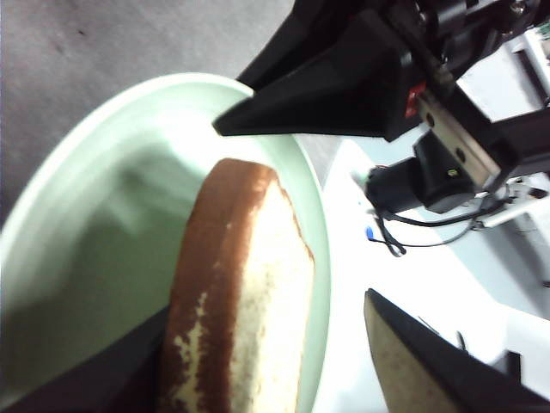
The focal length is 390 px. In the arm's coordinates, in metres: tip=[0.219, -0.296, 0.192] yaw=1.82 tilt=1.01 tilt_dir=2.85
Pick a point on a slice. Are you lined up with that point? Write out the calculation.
Slice: at (266, 310)
Going straight down, the gripper lands at: (284, 300)
Error right in the image: about -0.019 m
Error up in the image: about -0.007 m
Image right, in the arm's axes = (cos(yaw), sin(yaw)) = (cos(1.82), sin(1.82)) = (-0.247, 0.969)
Image up, in the arm's axes = (-sin(yaw), cos(yaw)) = (-0.969, -0.247)
Move = error right * image right + error up * image up = -0.019 * (-0.247, 0.969) + (-0.007) * (-0.969, -0.247) = (0.011, -0.017) m
New position = tip + move = (0.219, -0.296) + (0.011, -0.017) = (0.230, -0.313) m
Length of the move = sqrt(0.011^2 + (-0.017)^2) = 0.02025 m
Lined up (within 0.02 m)? 0.02025 >= 0.02, so no
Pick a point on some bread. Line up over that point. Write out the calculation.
Bread: at (240, 292)
Going straight down, the gripper lands at: (284, 300)
Error right in the image: about -0.033 m
Error up in the image: about -0.006 m (measured in the arm's xy plane; from this camera angle, the point appears above the landing spot)
Image right, in the arm's axes = (cos(yaw), sin(yaw)) = (cos(1.82), sin(1.82)) = (-0.247, 0.969)
Image up, in the arm's axes = (-sin(yaw), cos(yaw)) = (-0.969, -0.247)
Move = error right * image right + error up * image up = -0.033 * (-0.247, 0.969) + (-0.006) * (-0.969, -0.247) = (0.014, -0.030) m
New position = tip + move = (0.219, -0.296) + (0.014, -0.030) = (0.233, -0.326) m
Length of the move = sqrt(0.014^2 + (-0.030)^2) = 0.033 m
Lined up before the move (within 0.02 m)? 0.033 >= 0.02, so no
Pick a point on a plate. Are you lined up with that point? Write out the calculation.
Plate: at (102, 215)
Going straight down, the gripper lands at: (284, 300)
Error right in the image: about -0.049 m
Error up in the image: about 0.032 m
Image right, in the arm's axes = (cos(yaw), sin(yaw)) = (cos(1.82), sin(1.82)) = (-0.247, 0.969)
Image up, in the arm's axes = (-sin(yaw), cos(yaw)) = (-0.969, -0.247)
Move = error right * image right + error up * image up = -0.049 * (-0.247, 0.969) + 0.032 * (-0.969, -0.247) = (-0.019, -0.055) m
New position = tip + move = (0.219, -0.296) + (-0.019, -0.055) = (0.200, -0.351) m
Length of the move = sqrt((-0.019)^2 + (-0.055)^2) = 0.058 m
Lined up (within 0.02 m)? 0.058 >= 0.02, so no
